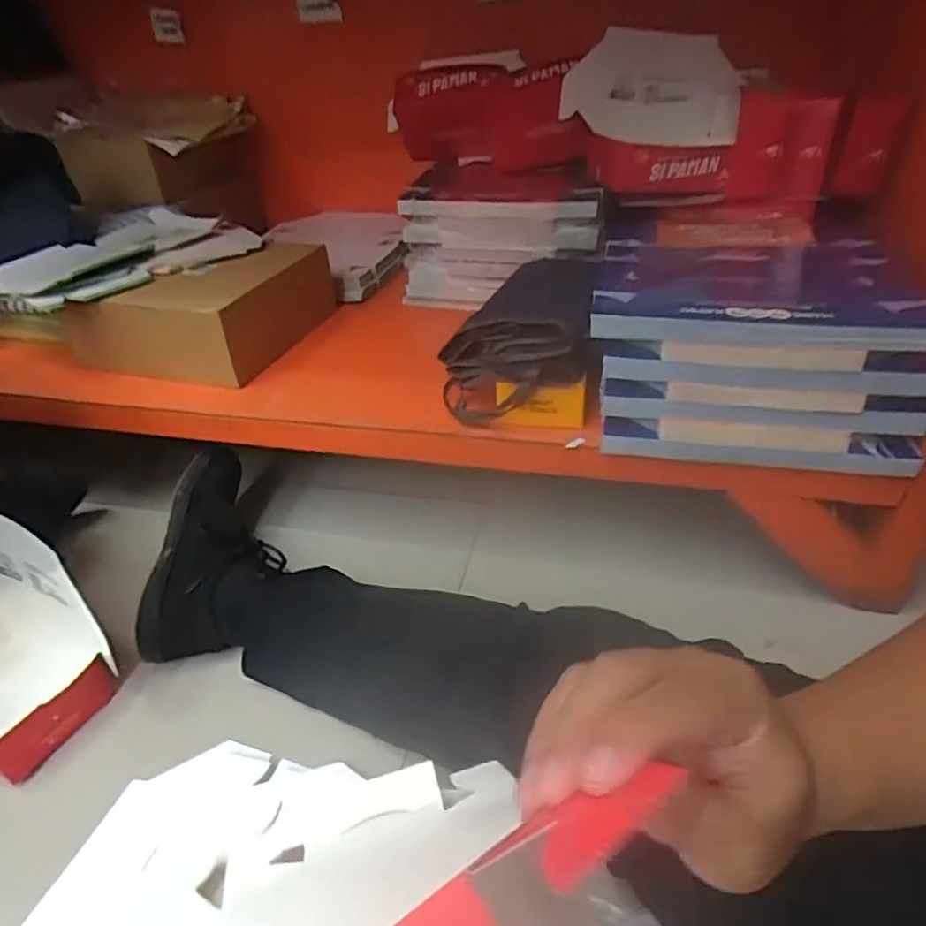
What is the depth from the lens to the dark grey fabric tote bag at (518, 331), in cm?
75.8
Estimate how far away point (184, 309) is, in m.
0.832
